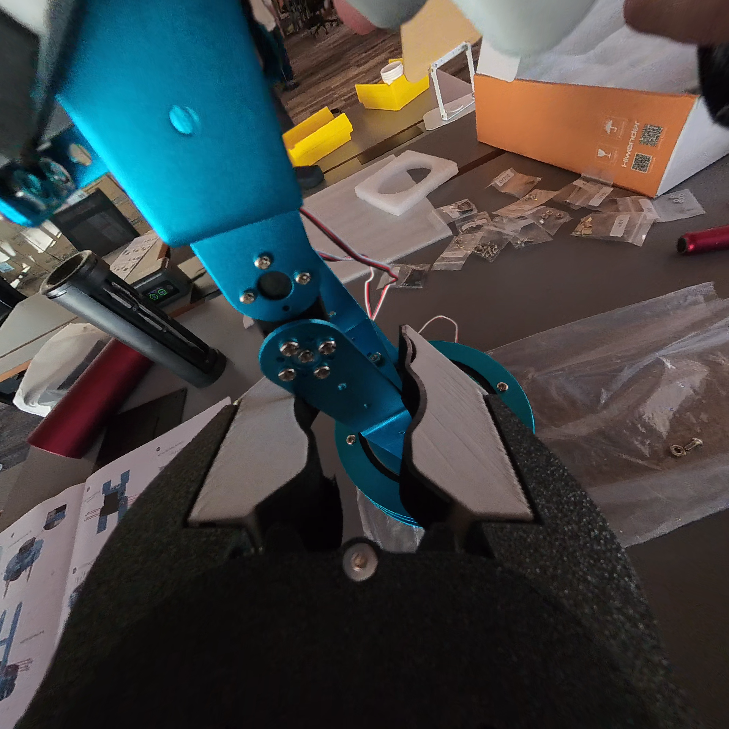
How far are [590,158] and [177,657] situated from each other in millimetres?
495

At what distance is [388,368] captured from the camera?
112 mm

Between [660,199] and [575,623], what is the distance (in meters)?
0.430

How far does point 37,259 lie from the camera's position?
373.7 cm

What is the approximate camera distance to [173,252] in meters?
3.329

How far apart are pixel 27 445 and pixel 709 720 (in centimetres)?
366.5

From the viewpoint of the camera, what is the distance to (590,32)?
42.9 cm

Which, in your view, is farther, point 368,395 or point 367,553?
point 368,395

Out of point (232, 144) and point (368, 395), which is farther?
point (368, 395)

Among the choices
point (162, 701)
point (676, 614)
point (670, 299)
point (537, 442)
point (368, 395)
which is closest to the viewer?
point (162, 701)

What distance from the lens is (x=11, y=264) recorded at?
369.5 centimetres

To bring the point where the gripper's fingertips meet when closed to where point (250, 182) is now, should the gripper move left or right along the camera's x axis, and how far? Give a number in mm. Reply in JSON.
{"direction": "left", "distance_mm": 19}

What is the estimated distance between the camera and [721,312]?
0.236 metres

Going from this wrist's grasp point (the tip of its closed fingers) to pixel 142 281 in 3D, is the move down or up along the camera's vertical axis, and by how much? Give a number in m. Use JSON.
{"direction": "up", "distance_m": 0.126}

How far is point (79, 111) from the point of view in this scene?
1.60 inches

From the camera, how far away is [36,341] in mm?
1535

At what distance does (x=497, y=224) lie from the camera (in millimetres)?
367

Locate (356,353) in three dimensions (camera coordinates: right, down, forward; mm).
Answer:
(-2, -3, 90)

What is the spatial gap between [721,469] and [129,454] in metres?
0.547

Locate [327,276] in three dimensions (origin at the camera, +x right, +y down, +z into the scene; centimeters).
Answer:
(-1.0, -2.4, 8.4)

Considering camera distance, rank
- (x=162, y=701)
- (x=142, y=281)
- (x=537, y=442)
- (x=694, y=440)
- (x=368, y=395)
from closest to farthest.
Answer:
(x=162, y=701), (x=537, y=442), (x=368, y=395), (x=694, y=440), (x=142, y=281)

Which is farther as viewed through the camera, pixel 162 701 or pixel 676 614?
pixel 676 614

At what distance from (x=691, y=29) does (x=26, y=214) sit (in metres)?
0.150

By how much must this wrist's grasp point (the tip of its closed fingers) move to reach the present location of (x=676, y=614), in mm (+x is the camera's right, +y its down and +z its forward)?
(170, 151, 14)

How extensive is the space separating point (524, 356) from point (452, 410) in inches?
8.57

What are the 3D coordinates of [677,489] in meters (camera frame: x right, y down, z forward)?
(0.196, 0.078, 0.192)

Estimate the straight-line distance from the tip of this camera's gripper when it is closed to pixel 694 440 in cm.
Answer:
23.1
